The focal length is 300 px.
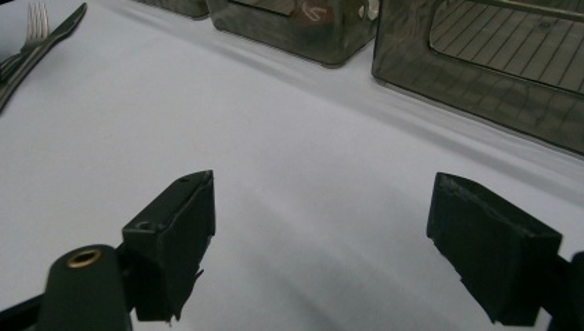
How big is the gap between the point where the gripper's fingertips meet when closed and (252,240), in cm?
4.9

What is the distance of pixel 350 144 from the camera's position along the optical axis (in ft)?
0.566

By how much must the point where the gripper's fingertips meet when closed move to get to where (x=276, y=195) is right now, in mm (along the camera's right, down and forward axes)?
(-17, 9, 43)

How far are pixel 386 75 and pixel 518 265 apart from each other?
0.156 m

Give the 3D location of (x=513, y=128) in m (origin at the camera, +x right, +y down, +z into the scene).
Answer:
(0.121, -0.020, 0.162)

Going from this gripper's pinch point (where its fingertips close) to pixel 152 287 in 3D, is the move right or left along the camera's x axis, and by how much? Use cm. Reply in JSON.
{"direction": "left", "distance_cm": 3.9}

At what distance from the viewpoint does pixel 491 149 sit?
0.158 m

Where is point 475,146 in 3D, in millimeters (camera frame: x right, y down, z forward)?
(99, -10, 161)

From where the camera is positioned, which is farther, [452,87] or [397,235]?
[452,87]

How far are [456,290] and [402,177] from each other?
2.25 inches

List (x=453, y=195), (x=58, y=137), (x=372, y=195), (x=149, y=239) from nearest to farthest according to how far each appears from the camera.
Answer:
(x=149, y=239) < (x=453, y=195) < (x=372, y=195) < (x=58, y=137)

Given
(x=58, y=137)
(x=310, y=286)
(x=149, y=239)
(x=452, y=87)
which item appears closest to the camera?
(x=149, y=239)

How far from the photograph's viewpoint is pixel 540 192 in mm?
138

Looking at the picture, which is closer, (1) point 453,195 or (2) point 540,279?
(2) point 540,279

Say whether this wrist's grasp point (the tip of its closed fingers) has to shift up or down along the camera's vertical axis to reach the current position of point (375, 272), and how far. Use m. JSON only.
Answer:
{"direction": "down", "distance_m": 0.038}

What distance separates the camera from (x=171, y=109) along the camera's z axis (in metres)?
0.215

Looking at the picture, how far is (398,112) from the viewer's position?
0.185 m

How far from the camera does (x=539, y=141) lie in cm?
15.6

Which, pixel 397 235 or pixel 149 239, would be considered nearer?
pixel 149 239

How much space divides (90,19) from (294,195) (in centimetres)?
35.7

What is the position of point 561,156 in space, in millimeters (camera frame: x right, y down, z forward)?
(135, -4, 149)

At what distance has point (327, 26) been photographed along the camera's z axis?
0.671 ft

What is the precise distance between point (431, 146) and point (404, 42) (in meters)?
0.063

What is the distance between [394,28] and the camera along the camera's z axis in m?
0.172

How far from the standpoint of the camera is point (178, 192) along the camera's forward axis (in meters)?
0.079

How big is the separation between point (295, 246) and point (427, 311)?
58 millimetres

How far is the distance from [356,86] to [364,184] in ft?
0.274
